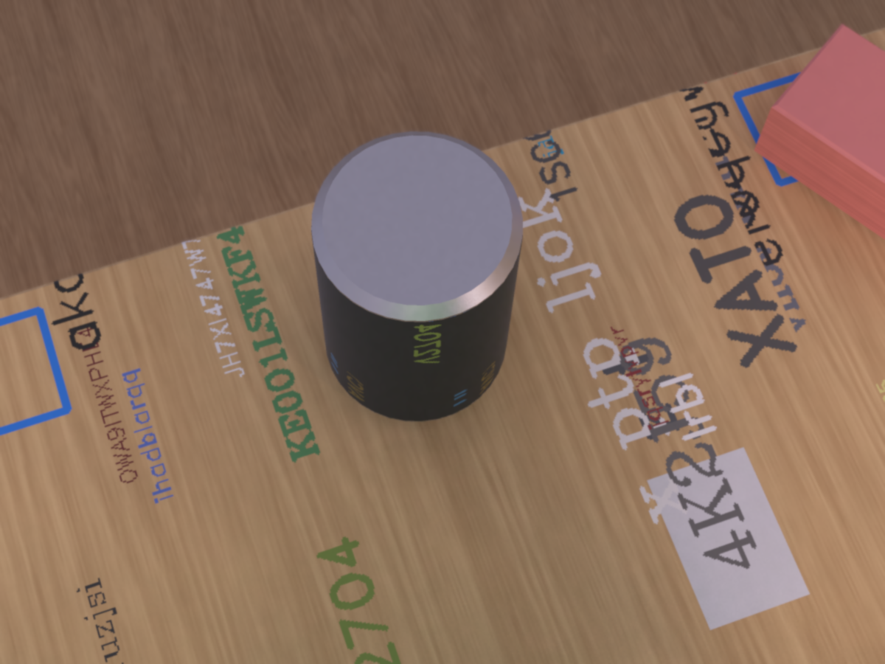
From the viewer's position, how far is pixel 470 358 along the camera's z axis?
1.955 ft

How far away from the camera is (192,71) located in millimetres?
1661

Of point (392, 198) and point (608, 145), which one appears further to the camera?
point (608, 145)

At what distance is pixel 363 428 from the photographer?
0.65 meters

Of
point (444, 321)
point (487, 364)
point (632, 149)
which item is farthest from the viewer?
point (632, 149)

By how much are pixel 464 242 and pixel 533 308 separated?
0.384 feet

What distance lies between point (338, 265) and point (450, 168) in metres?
0.05

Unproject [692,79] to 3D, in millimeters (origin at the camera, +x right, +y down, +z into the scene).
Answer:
(258, -261, 1669)

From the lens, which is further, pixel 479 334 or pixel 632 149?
pixel 632 149

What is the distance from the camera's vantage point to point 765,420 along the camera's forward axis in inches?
25.62

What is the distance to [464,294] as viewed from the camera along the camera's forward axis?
0.55m

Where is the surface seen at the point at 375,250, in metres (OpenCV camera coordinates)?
(-0.023, -0.028, 0.555)

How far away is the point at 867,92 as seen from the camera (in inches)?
26.21

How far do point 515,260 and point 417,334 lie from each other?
43 mm

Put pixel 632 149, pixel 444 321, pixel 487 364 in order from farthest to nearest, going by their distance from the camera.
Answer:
pixel 632 149
pixel 487 364
pixel 444 321

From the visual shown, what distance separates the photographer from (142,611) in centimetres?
61.6

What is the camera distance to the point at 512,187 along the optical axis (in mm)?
569

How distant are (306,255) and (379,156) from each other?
0.379 ft

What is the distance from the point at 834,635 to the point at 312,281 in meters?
0.25

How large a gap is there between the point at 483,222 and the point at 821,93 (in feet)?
0.61

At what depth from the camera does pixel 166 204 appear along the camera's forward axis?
63.04 inches

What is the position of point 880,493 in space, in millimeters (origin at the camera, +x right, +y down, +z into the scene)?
(174, 64, 640)
